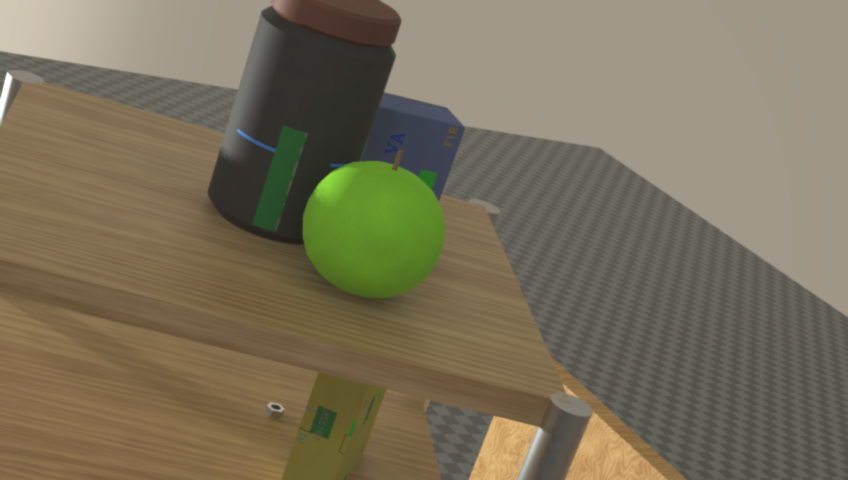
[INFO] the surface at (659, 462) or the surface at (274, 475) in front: The surface at (274, 475)
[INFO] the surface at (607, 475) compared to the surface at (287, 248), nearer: The surface at (287, 248)
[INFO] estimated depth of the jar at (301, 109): 0.716 m
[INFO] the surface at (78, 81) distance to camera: 5.306 m
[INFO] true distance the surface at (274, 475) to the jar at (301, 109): 0.211 m
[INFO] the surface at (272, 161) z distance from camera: 0.726 m
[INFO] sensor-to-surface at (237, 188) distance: 0.737 m
